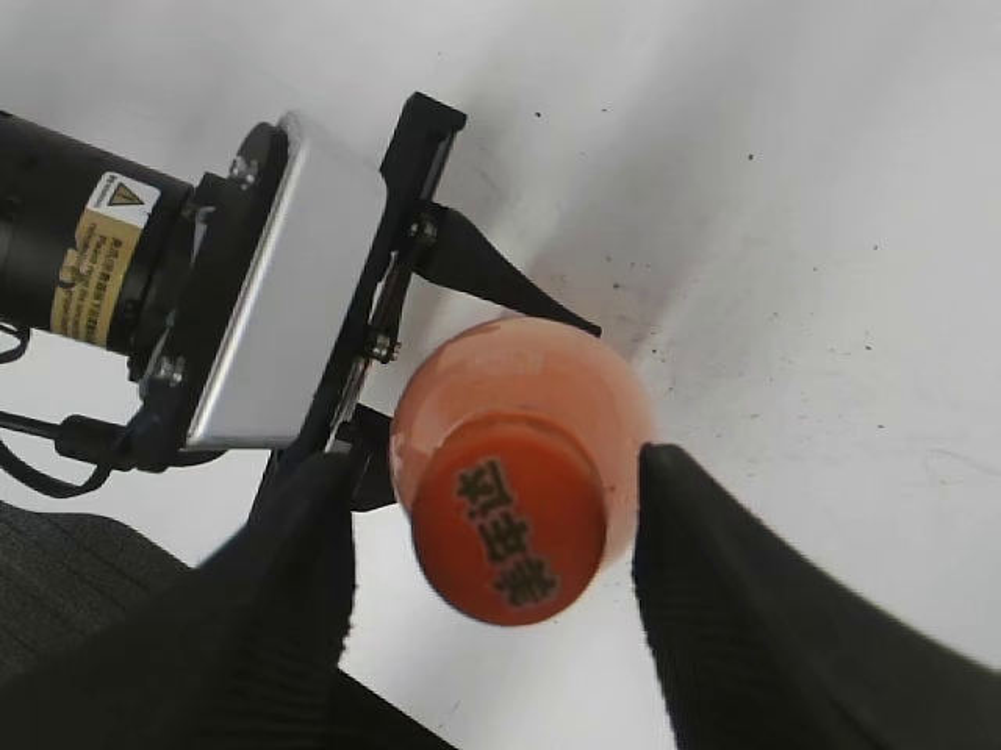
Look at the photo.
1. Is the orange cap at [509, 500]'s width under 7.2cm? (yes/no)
yes
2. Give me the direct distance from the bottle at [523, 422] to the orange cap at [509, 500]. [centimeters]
around 1.3cm
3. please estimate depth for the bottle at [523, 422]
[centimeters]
around 11.9cm
